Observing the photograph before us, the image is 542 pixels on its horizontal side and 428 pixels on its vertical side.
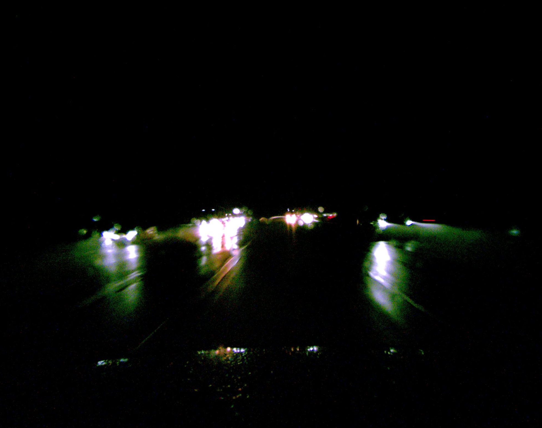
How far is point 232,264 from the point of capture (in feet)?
29.5

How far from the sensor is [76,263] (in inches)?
411

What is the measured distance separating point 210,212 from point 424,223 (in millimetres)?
37063

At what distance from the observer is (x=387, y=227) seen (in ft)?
58.9

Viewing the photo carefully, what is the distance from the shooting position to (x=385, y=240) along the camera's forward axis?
14.8 m

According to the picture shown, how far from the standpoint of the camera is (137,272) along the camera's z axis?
7.90 m

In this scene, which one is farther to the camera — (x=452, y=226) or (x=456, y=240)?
(x=452, y=226)

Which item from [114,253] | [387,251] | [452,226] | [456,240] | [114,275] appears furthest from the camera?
[452,226]

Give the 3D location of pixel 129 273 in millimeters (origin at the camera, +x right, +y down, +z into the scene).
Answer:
(-4398, 1860, 7857)

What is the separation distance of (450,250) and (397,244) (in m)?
2.68

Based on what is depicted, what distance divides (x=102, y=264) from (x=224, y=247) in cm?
551

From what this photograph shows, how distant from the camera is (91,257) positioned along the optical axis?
40.5 ft

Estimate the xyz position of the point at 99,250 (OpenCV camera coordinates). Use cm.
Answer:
(-1032, 220, 1521)

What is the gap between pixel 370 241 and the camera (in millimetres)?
14801

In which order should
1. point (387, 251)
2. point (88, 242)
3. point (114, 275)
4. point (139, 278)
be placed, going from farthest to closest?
point (88, 242) > point (387, 251) > point (114, 275) > point (139, 278)

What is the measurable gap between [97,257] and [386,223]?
1786cm

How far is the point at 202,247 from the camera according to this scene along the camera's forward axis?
45.7ft

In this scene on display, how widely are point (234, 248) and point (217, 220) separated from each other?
34.5 m

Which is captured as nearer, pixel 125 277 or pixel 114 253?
pixel 125 277

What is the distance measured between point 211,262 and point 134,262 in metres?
3.17

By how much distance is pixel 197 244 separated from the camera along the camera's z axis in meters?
15.3

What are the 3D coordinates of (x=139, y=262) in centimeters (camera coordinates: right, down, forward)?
(-519, 190, 994)

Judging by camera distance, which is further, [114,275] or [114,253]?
[114,253]
